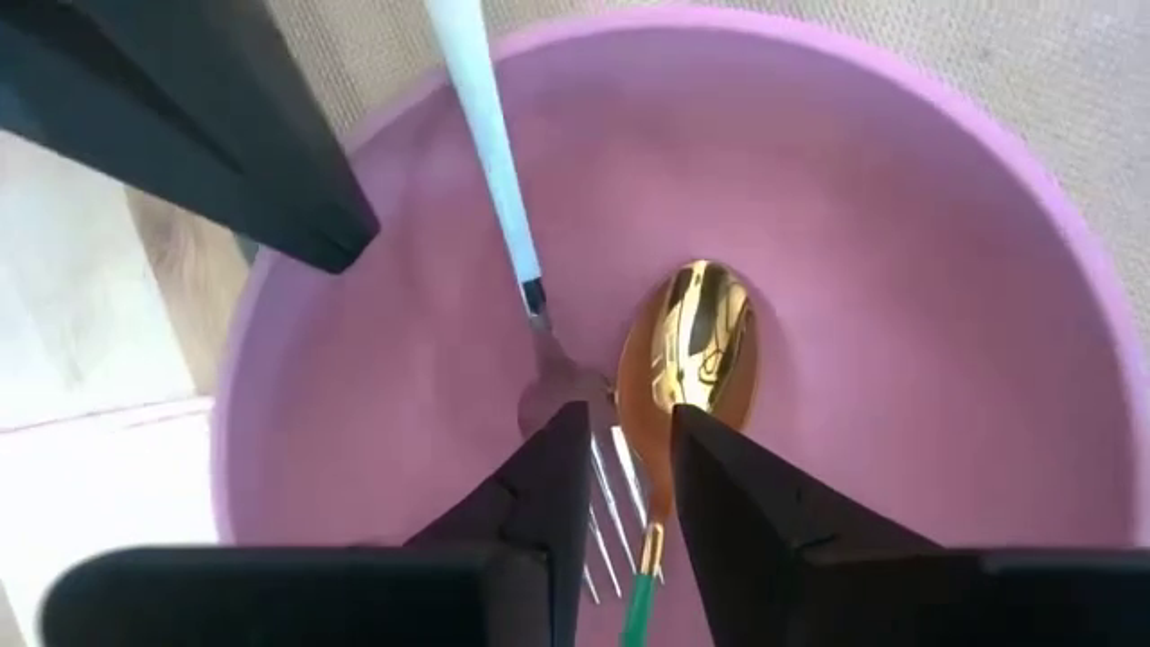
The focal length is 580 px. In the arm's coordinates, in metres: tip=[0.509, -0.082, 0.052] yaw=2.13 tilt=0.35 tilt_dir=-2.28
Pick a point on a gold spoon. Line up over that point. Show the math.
Gold spoon: at (698, 351)
Going straight down, the gripper lands at: (635, 401)
Offset right in the picture ≈ 0.015 m
Offset up in the picture ≈ 0.012 m
Picture right, in the arm's axes = (cos(yaw), sin(yaw)) = (cos(2.13), sin(2.13)) = (-0.531, 0.848)
Picture up, in the arm's axes = (-sin(yaw), cos(yaw)) = (-0.848, -0.531)
Move = offset right × picture right + offset up × picture up = 0.015 × (-0.531, 0.848) + 0.012 × (-0.848, -0.531) = (-0.018, 0.006) m
New position = tip + move = (0.509, -0.082) + (-0.018, 0.006) = (0.491, -0.076) m
Length of the move = √((-0.018)² + 0.006²) = 0.019 m
Lined up to begin with (within 0.02 m)? 0.019 < 0.02, so yes
